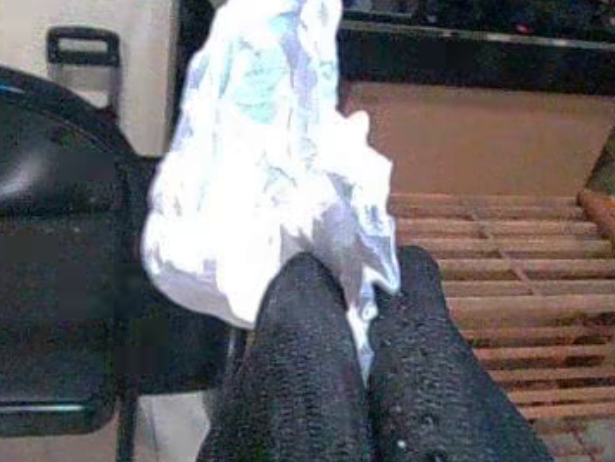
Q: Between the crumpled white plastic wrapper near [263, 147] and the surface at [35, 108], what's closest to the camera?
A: the crumpled white plastic wrapper near [263, 147]
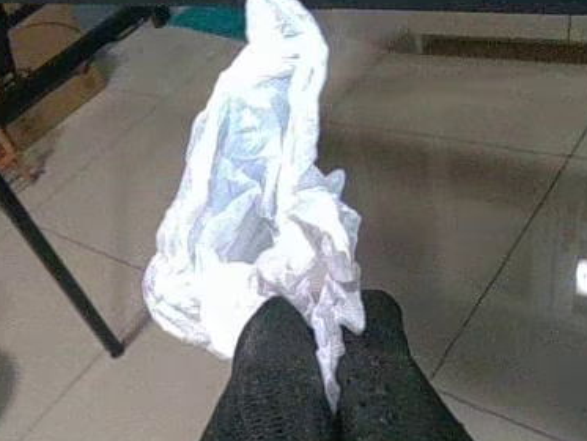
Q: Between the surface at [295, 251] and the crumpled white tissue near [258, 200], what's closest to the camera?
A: the surface at [295, 251]
